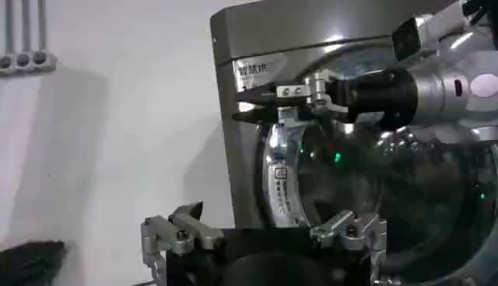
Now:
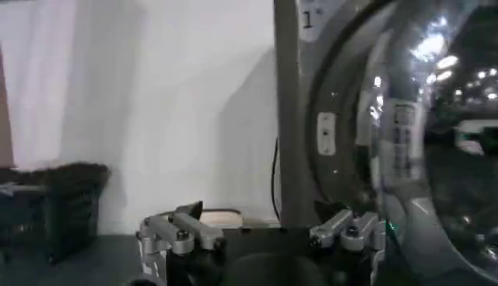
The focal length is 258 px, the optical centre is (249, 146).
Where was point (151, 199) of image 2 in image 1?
[113, 274]
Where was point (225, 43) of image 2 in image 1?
[184, 110]
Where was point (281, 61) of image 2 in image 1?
[226, 127]
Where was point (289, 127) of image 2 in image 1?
[238, 184]
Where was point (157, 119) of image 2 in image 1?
[120, 187]
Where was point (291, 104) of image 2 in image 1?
[238, 164]
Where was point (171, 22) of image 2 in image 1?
[133, 94]
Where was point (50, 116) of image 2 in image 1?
[0, 195]
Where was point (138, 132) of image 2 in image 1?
[100, 202]
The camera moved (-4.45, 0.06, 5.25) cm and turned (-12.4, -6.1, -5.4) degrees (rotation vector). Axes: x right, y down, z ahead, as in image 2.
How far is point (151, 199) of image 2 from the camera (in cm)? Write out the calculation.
Match in image 1: (113, 274)
Lens distortion: small
With the camera's turn undone = (113, 274) rotated by (12.4, 6.1, 5.4) degrees = (147, 196)
Shift in x = 147 - 151 = -4 px, too small to triangulate
Depth by eye ≈ 123.8 cm
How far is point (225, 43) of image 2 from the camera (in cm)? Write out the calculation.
Match in image 1: (184, 110)
Lens distortion: small
With the camera's turn undone = (184, 110) rotated by (12.4, 6.1, 5.4) degrees = (216, 47)
Shift in x = 216 - 225 = -9 px, too small to triangulate
Depth by eye ≈ 116.0 cm
